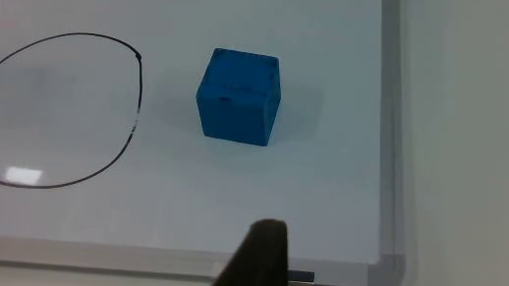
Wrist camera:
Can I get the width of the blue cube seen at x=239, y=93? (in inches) ~2.5 inches.
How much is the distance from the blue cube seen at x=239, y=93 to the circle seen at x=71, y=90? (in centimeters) ~16.3 centimeters.
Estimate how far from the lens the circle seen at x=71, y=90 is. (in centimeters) ~49.6 centimeters.
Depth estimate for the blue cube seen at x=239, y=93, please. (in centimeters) ~42.5 centimeters.
